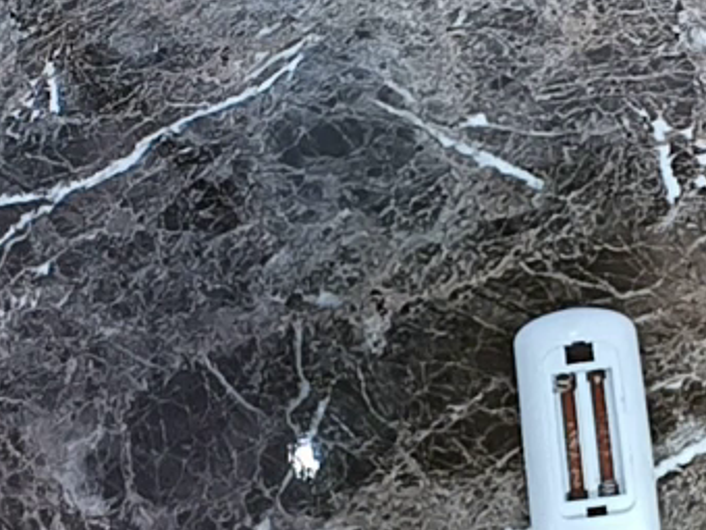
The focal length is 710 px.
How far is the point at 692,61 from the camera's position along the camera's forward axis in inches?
10.68

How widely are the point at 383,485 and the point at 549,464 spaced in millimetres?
57

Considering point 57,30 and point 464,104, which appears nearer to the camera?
point 464,104

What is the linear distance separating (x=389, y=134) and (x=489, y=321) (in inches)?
3.31

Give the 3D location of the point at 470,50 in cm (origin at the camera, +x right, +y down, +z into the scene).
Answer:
(4.8, -8.9, 28.5)

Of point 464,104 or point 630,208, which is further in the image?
point 464,104

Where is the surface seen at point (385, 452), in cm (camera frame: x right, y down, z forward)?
(1.0, 6.5, 24.3)

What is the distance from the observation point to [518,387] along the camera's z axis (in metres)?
0.237

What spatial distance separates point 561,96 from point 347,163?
3.57 inches

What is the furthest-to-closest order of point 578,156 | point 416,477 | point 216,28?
point 216,28 → point 578,156 → point 416,477

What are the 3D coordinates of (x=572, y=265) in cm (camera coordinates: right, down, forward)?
(8.0, 0.0, 25.3)

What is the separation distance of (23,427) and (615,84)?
27.9 cm

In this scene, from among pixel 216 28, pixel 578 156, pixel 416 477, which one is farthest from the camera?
pixel 216 28

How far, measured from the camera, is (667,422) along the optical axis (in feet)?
0.758

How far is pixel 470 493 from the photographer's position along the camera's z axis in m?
0.235

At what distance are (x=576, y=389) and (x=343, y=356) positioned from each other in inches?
3.25

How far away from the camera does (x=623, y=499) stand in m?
0.217

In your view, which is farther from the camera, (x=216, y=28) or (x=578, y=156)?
(x=216, y=28)

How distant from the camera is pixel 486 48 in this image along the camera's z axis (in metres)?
0.285

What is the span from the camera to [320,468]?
244 millimetres

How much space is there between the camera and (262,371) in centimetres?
25.7

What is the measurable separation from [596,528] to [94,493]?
18.2cm

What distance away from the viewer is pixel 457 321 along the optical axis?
0.253 m
